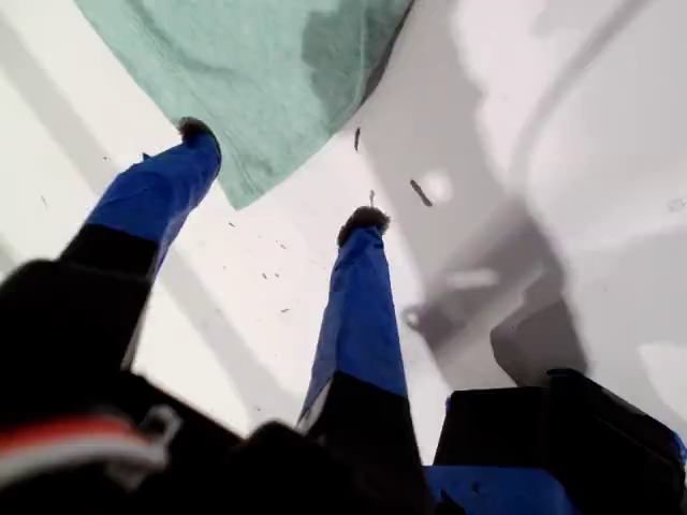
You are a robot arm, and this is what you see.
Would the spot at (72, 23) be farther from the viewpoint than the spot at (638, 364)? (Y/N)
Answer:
Y.
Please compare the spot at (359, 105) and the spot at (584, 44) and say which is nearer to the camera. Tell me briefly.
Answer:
That's the spot at (584, 44).
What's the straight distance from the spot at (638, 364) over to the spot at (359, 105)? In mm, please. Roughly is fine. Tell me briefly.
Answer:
It's about 173 mm.
